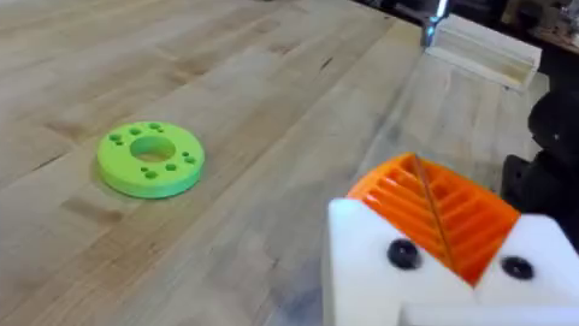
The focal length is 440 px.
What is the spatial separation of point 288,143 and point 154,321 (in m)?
0.239

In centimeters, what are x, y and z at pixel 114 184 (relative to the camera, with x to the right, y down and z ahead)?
(-14.3, 1.8, 36.6)

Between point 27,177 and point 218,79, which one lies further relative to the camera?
point 218,79

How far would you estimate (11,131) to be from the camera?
0.402 metres

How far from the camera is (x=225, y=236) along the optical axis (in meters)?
0.360

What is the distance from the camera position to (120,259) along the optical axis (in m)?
0.324

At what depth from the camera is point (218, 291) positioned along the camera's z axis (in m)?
0.319

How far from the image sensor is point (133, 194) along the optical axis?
36.6cm

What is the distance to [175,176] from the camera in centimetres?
37.2

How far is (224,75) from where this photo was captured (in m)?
0.561

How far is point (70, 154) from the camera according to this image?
1.295 ft

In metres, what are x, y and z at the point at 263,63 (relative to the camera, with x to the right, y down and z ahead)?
(-0.037, -0.140, 0.612)

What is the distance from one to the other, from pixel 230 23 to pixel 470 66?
42.1cm

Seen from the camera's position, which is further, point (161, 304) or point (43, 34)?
point (43, 34)

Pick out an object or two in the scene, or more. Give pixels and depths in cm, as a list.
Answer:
- lime-green disc (151,159): 40.3 cm

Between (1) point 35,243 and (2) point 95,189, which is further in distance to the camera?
(2) point 95,189

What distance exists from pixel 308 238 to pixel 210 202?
0.091m

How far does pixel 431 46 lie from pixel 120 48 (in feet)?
1.726
